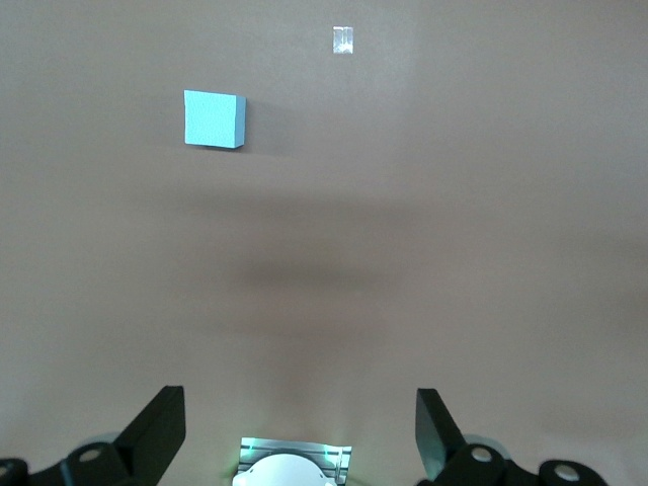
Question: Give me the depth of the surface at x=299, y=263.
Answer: 58.6cm

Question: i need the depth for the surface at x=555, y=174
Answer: 54.7cm

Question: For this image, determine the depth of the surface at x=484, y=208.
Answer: 56.2cm

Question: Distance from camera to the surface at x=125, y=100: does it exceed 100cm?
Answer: no

